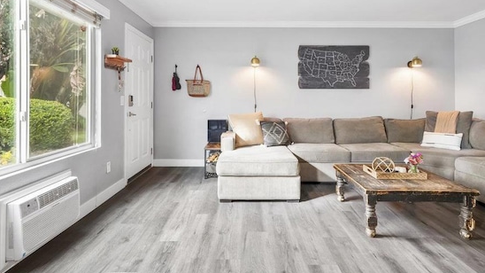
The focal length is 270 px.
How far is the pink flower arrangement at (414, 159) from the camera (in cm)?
263.0
